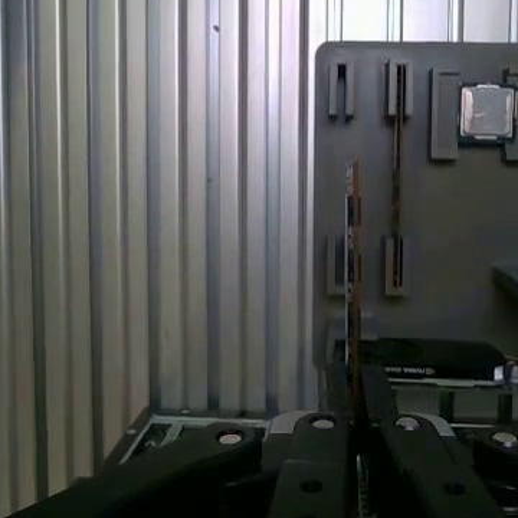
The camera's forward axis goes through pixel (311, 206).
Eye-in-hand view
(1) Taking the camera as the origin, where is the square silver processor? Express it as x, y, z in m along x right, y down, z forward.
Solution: (0.109, -0.062, 0.350)
